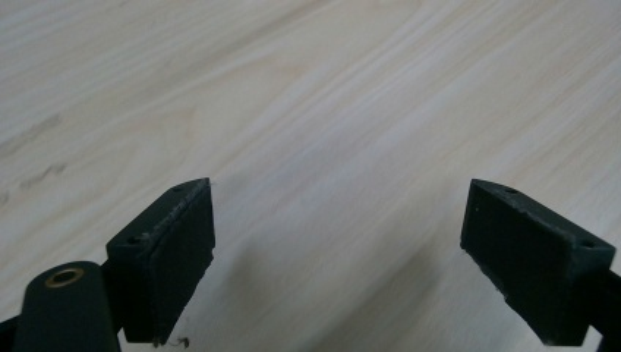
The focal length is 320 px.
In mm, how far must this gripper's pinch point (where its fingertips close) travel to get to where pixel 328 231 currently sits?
15

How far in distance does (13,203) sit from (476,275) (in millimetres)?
182

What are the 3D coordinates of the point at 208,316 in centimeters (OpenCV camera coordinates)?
(-3.5, 4.8, 10.9)

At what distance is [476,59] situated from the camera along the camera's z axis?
0.502 feet

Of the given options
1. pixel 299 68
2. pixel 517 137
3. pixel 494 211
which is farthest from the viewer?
pixel 299 68

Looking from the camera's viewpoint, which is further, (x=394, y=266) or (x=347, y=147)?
(x=347, y=147)

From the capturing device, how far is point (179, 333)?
0.107 m

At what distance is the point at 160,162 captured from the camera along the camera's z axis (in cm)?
13.5

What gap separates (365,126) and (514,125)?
0.064 m

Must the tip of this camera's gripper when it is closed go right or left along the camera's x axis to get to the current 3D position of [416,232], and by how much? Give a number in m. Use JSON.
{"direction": "right", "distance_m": 0.030}

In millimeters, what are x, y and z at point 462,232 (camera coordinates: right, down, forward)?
(51, 19, 107)

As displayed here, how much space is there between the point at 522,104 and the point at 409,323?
0.107 m

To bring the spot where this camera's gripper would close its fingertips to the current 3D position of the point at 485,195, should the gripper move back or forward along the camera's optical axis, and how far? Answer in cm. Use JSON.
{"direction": "back", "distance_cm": 2.8}

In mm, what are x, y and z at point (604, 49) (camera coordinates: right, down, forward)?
(142, -61, 153)

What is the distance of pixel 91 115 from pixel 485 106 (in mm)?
180

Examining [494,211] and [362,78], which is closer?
[494,211]

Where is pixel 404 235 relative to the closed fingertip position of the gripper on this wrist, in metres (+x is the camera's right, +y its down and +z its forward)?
(0.025, 0.014, 0.004)

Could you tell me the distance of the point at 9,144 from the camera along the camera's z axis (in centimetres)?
14.1

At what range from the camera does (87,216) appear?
0.126 metres

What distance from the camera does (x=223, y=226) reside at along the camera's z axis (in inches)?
4.81

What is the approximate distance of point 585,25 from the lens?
0.525ft

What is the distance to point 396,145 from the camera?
0.134 m

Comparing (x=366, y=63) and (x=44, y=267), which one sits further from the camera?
(x=366, y=63)

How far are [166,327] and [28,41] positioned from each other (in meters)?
0.187

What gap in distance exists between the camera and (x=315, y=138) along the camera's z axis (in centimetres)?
13.7

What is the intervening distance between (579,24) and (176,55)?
8.09 inches

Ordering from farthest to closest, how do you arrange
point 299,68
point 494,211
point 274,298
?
point 299,68, point 274,298, point 494,211
